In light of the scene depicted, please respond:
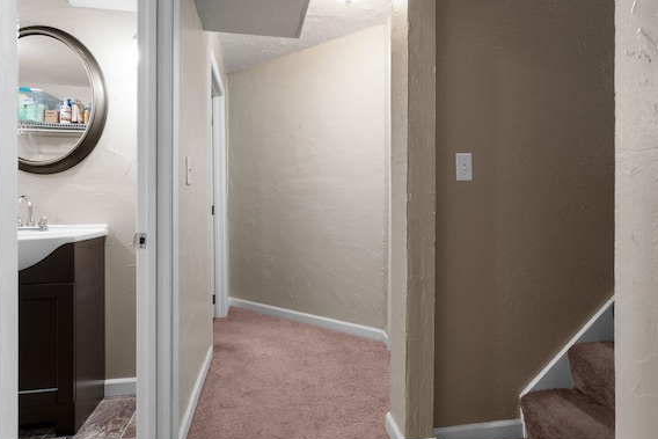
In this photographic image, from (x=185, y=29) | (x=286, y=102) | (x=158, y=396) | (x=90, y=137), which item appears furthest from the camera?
(x=286, y=102)

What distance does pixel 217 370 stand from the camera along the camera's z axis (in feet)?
7.65

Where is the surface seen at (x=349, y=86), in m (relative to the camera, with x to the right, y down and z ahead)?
(0.16, -1.04, 3.01)

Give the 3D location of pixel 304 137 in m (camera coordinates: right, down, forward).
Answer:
(-0.22, -0.70, 3.28)

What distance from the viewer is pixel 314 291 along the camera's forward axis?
10.7 ft

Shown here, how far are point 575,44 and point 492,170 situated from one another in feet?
2.17

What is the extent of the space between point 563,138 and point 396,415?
1344mm

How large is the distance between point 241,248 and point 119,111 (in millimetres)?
1881

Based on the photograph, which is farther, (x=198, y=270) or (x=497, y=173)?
(x=198, y=270)

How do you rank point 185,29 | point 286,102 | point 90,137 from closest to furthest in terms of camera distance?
point 185,29
point 90,137
point 286,102

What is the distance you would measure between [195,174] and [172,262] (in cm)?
63

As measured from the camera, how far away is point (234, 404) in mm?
1917

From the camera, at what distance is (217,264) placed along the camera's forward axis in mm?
3504

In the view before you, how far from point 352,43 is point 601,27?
1716 mm

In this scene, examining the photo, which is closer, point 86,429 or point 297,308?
point 86,429

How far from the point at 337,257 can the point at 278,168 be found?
0.97 metres

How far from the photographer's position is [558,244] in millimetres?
1657

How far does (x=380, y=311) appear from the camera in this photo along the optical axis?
2904mm

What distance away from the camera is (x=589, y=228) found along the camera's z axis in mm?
1684

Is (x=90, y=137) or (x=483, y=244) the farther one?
(x=90, y=137)

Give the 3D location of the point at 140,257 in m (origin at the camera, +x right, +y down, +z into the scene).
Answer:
(-0.66, 0.13, 1.33)

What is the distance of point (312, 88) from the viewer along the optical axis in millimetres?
3206

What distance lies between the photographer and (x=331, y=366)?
2.42 metres
